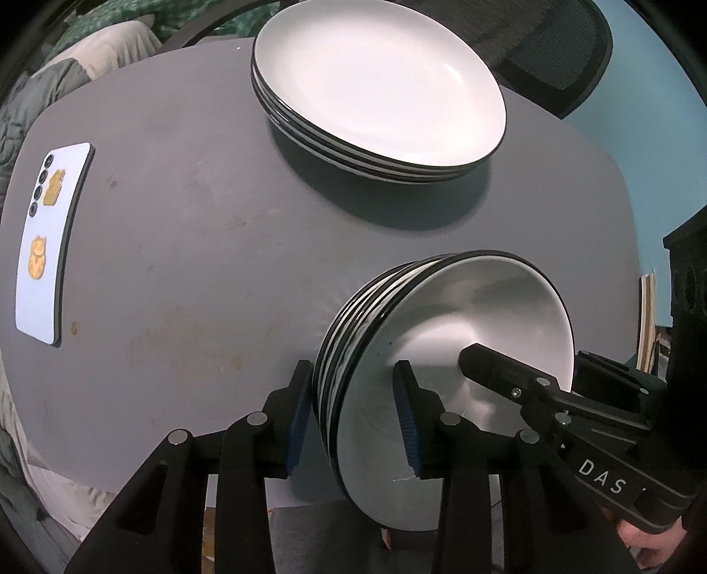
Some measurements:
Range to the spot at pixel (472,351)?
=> 120 millimeters
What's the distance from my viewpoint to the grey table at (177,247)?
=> 138 millimeters
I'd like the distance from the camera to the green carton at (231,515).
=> I don't see the green carton anywhere in the frame.
